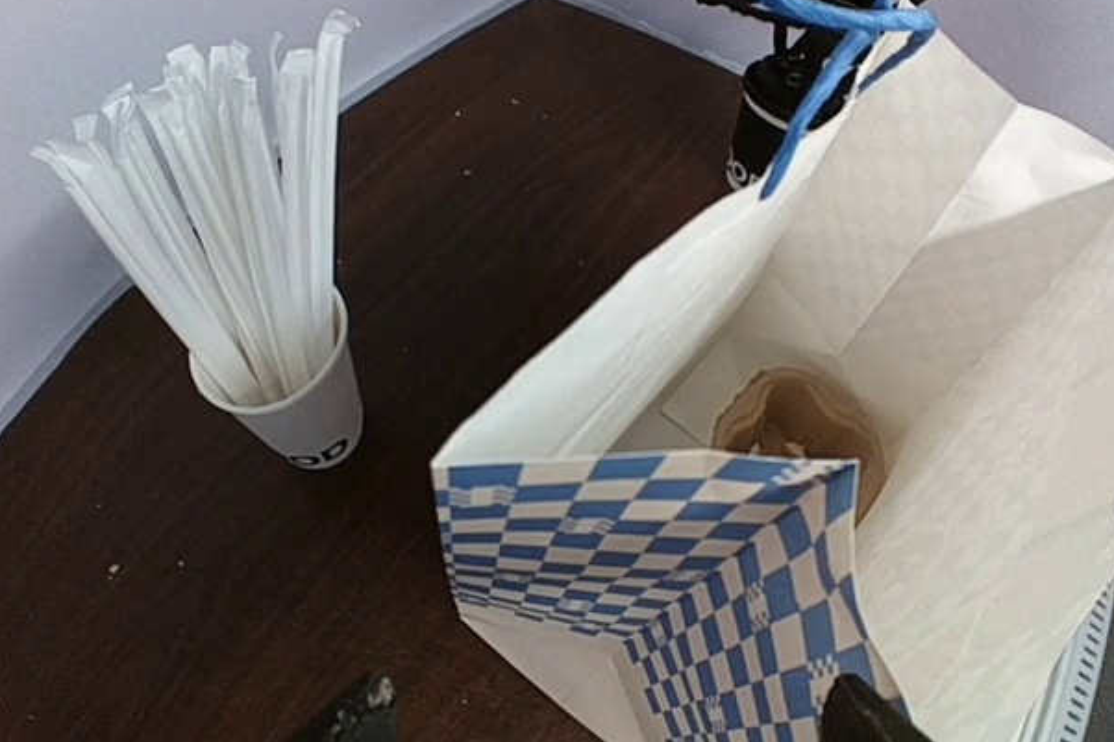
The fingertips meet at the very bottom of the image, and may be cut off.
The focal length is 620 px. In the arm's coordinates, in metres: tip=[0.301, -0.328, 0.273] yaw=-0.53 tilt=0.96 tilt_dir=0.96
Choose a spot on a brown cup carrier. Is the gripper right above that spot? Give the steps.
Brown cup carrier: pixel (787, 413)
Going straight down, the gripper lands at: (556, 720)
Offset right in the picture ≈ 0.144 m
Offset up in the picture ≈ 0.189 m
Picture right, in the arm's axes = (cos(yaw), sin(yaw)) = (cos(-0.53), sin(-0.53)) = (0.863, -0.506)
Picture up, in the arm's axes = (-sin(yaw), cos(yaw)) = (0.506, 0.863)
Move = offset right · picture right + offset up · picture up = 0.144 · (0.863, -0.506) + 0.189 · (0.506, 0.863) = (0.220, 0.090) m
Goal = tip + move = (0.301, -0.328) + (0.220, 0.090) = (0.521, -0.238) m
Length of the move = √(0.220² + 0.090²) = 0.238 m
Lined up (within 0.02 m)? 0.238 ≥ 0.02, so no
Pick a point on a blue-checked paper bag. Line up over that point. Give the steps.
Blue-checked paper bag: pixel (952, 256)
Going straight down, the gripper lands at: (556, 720)
Offset right in the picture ≈ 0.179 m
Offset up in the picture ≈ 0.194 m
Picture right, in the arm's axes = (cos(yaw), sin(yaw)) = (cos(-0.53), sin(-0.53)) = (0.863, -0.506)
Picture up, in the arm's axes = (-sin(yaw), cos(yaw)) = (0.506, 0.863)
Move = offset right · picture right + offset up · picture up = 0.179 · (0.863, -0.506) + 0.194 · (0.506, 0.863) = (0.253, 0.077) m
Goal = tip + move = (0.301, -0.328) + (0.253, 0.077) = (0.554, -0.251) m
Length of the move = √(0.253² + 0.077²) = 0.264 m
Lined up before the move (within 0.02 m)? 0.264 ≥ 0.02, so no
